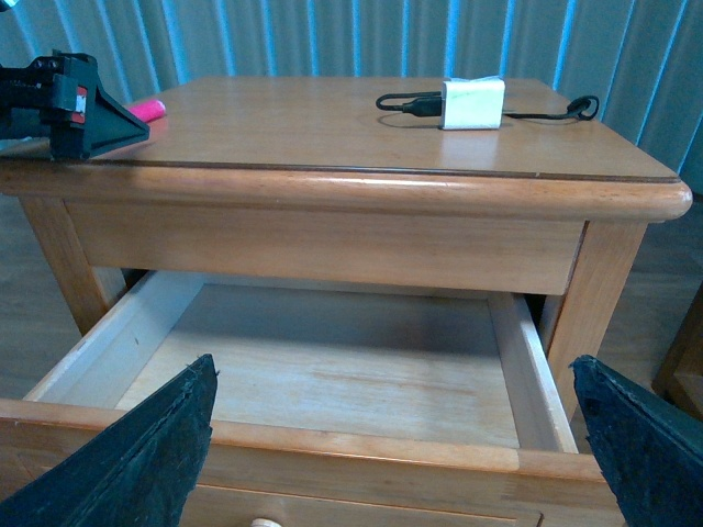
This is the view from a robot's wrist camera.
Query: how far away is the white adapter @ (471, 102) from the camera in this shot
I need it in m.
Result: 0.355 metres
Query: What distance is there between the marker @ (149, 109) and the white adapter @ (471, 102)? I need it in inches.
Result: 11.7 inches
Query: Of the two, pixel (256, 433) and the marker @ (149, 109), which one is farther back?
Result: the marker @ (149, 109)
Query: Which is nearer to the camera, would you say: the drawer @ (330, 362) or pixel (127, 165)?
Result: pixel (127, 165)
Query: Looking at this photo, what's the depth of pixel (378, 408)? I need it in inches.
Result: 14.9 inches
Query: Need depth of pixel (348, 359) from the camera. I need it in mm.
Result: 430 millimetres
